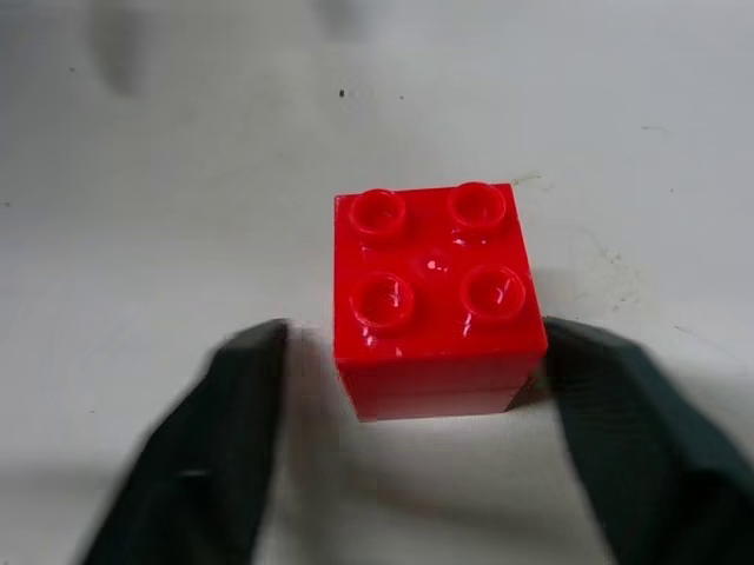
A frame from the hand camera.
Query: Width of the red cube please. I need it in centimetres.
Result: 3.3
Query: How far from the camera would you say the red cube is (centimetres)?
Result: 7.5
